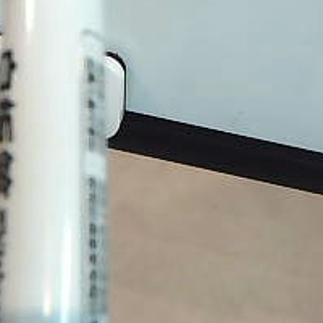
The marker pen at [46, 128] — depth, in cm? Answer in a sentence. From the lens, the marker pen at [46, 128] is about 9.5 centimetres away.
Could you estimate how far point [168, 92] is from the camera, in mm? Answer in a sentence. The estimated depth of point [168, 92] from the camera is 504 millimetres.
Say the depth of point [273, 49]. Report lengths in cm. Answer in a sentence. In camera coordinates, point [273, 49] has a depth of 46.3 centimetres.
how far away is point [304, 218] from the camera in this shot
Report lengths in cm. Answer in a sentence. From the viewpoint of this photo, point [304, 218] is 149.0 centimetres away.
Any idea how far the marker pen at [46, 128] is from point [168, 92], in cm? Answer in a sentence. Measured point to point, the marker pen at [46, 128] and point [168, 92] are 41.2 centimetres apart.
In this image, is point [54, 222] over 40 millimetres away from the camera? Yep
